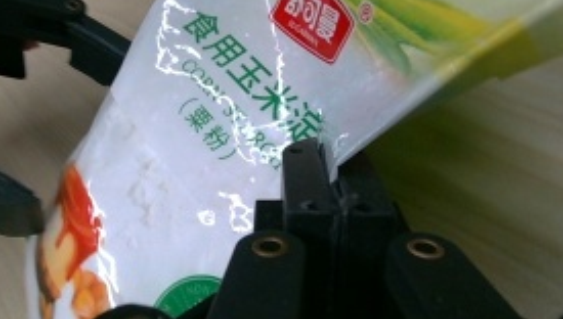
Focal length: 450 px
Operator: Estimate the camera's range to the spot at (164, 135).
A: 486 millimeters
B: 237 millimeters
C: 116 millimeters
D: 57 millimeters
Robot: C
Operator: Estimate the camera's range to the spot at (119, 80).
A: 132 millimeters
B: 50 millimeters
C: 31 millimeters
D: 81 millimeters
Robot: A
Operator: Estimate the camera's range to the spot at (525, 297).
A: 31 millimeters
B: 62 millimeters
C: 124 millimeters
Robot: C
Operator: Estimate the camera's range to the spot at (312, 135).
A: 60 millimeters
B: 106 millimeters
Robot: B
Operator: Estimate the camera's range to the spot at (297, 3).
A: 65 millimeters
B: 215 millimeters
C: 119 millimeters
Robot: C
Operator: Estimate the camera's range to the spot at (359, 258).
A: 144 millimeters
B: 275 millimeters
C: 76 millimeters
Robot: C
Operator: please estimate depth for the spot at (297, 232)
A: 7 millimeters
B: 16 millimeters
C: 77 millimeters
D: 35 millimeters
Robot: C
